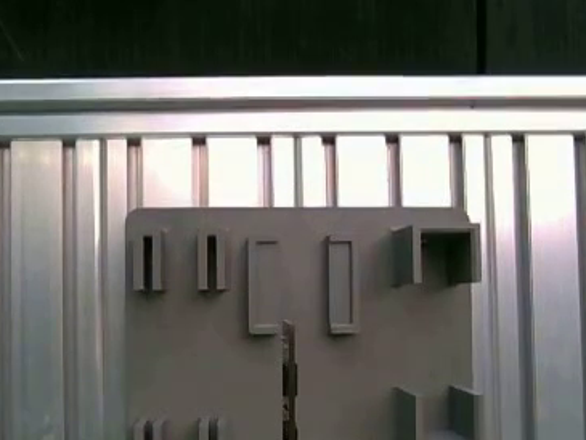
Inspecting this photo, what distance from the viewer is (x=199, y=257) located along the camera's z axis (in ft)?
1.174

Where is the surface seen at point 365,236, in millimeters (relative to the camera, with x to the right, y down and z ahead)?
(43, 11, 386)

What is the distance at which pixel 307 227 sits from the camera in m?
0.382

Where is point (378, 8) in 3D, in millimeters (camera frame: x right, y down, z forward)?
(157, -394, 1246)

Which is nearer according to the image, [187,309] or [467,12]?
[187,309]

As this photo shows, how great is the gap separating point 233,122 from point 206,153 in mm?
25

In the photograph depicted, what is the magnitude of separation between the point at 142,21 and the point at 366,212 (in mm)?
938

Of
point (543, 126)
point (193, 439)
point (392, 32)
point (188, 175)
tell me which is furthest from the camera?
point (392, 32)

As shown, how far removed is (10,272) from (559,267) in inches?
13.19

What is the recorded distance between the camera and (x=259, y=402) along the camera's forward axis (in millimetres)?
368

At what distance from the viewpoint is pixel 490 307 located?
39.6cm

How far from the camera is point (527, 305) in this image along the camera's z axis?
39.9 centimetres

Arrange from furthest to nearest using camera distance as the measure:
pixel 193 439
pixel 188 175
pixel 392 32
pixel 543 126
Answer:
pixel 392 32, pixel 543 126, pixel 188 175, pixel 193 439

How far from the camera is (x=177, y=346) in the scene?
0.367 meters

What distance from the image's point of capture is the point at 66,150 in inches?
15.12

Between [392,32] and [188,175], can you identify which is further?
[392,32]

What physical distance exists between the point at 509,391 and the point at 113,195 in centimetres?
26.9

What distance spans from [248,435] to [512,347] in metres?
0.171

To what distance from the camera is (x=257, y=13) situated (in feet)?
3.995

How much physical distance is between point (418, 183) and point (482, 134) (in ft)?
0.171

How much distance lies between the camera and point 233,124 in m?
0.392

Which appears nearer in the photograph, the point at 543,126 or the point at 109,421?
the point at 109,421

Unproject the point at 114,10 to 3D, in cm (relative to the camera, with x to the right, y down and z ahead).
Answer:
(-33.0, -38.6, 118.7)
